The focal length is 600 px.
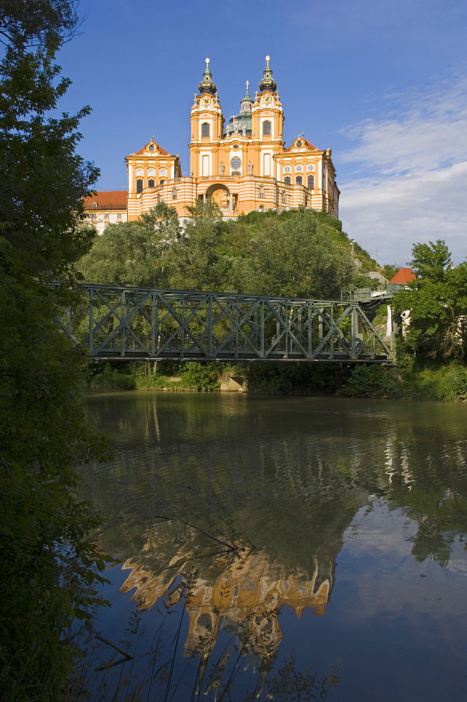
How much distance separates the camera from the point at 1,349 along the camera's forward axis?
16.3ft

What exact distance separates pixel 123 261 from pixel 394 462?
132ft

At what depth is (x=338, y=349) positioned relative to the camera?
40.6m

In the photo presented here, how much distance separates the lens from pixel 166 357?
1155 inches

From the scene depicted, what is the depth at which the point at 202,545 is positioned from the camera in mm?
9133

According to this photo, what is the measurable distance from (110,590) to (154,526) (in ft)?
7.97

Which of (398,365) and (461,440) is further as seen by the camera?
(398,365)

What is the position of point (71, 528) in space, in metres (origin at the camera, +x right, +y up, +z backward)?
(-1.44, -1.59, -5.36)

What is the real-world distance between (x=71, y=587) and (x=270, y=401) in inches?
1241

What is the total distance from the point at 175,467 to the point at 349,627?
360 inches

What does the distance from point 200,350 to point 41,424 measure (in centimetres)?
2733

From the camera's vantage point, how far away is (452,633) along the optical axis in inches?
261

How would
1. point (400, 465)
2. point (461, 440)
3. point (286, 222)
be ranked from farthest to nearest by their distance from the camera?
point (286, 222) → point (461, 440) → point (400, 465)

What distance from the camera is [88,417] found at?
27.5 metres

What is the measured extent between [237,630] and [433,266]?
33781mm

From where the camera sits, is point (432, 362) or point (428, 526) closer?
point (428, 526)

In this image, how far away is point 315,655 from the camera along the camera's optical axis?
6.25 metres

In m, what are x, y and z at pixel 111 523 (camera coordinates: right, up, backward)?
(-2.11, -2.98, -10.34)

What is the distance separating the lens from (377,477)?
14.2m

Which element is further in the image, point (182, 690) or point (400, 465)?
point (400, 465)

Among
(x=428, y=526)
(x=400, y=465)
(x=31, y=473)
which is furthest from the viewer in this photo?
(x=400, y=465)

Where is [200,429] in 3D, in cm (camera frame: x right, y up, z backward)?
(-130, -308, -2355)

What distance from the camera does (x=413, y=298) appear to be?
121ft
